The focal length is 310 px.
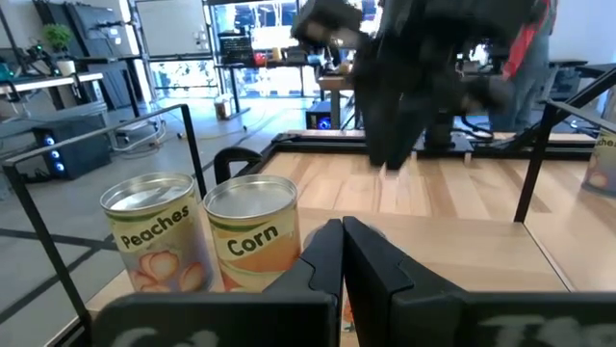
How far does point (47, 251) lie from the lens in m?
0.24

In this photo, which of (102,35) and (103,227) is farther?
(102,35)

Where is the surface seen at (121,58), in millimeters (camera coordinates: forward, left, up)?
(3504, 2147, 1341)

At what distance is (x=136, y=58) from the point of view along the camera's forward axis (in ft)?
12.05

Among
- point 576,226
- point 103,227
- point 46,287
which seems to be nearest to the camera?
point 576,226

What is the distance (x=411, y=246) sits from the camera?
33.0 cm

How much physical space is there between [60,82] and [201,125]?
135.4cm

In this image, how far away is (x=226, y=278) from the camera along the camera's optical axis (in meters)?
0.23

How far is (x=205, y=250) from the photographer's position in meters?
0.27

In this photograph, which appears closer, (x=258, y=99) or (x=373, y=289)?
(x=373, y=289)

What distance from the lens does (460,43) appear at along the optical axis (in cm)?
20.5

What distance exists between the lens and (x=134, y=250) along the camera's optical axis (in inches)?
9.20

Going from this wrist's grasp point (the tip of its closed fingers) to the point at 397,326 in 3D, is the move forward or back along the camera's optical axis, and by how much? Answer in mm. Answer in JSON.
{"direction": "back", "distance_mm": 53}

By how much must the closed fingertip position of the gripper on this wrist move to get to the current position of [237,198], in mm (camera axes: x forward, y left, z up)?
(126, 66, 3)

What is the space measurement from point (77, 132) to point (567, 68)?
4621 millimetres

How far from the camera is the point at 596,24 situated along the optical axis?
9.590 feet

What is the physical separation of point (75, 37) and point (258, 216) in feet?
15.86

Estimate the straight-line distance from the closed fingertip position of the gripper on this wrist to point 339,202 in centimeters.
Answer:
39.4

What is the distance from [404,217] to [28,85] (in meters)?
3.50

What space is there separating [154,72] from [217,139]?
1782 millimetres

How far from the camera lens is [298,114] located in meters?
3.85

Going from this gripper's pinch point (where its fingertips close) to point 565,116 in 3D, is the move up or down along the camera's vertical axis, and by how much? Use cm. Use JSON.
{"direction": "up", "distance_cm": 7.6}

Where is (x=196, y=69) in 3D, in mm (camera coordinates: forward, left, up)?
(4090, 1504, 1404)

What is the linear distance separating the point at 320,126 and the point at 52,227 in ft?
6.57

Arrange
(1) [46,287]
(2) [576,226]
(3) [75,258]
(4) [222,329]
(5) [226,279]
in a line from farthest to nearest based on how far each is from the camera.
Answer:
1. (3) [75,258]
2. (1) [46,287]
3. (2) [576,226]
4. (5) [226,279]
5. (4) [222,329]

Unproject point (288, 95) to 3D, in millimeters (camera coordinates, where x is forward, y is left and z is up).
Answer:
(4125, 300, 1066)

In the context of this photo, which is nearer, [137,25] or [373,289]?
[373,289]
